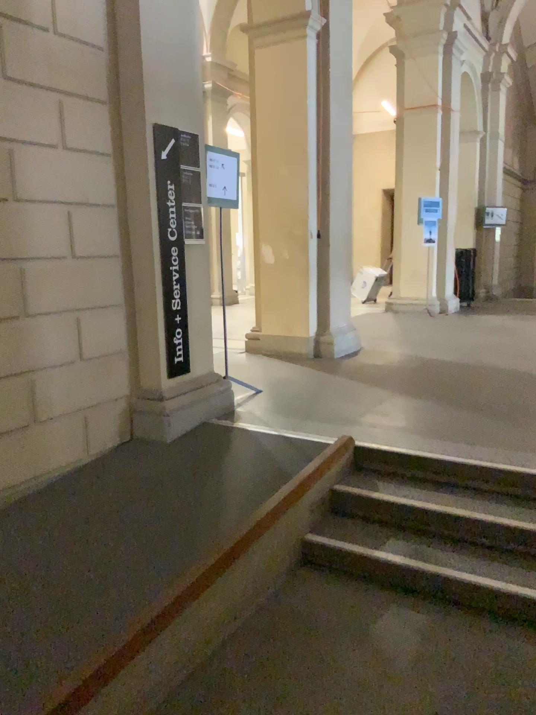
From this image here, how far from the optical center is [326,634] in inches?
93.6

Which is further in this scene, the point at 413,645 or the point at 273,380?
the point at 273,380

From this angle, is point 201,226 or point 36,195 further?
point 201,226

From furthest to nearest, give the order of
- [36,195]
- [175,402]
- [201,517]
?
[175,402], [36,195], [201,517]

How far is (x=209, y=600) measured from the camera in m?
2.25

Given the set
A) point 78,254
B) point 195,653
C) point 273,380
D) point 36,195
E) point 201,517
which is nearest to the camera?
point 195,653

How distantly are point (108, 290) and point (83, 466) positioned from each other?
1.00 m

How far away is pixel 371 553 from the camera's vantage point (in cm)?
271

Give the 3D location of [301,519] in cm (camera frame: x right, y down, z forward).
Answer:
(16, 79, 289)

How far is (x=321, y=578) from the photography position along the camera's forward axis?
2777mm

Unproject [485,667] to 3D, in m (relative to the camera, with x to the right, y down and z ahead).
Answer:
(0.79, 1.14, 2.18)

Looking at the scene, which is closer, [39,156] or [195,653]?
[195,653]

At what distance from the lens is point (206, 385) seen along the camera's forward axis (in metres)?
3.99

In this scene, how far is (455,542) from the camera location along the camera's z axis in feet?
9.27

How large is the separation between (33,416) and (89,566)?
972 millimetres

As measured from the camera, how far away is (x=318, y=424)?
3900mm

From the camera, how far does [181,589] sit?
212 cm

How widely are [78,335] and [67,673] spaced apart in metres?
1.85

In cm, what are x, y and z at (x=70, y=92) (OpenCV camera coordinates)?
(-103, -137, 310)

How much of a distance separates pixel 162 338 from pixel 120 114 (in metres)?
1.28

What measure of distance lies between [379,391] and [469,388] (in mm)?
665

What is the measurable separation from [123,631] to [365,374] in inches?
124

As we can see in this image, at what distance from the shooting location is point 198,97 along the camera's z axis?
147 inches
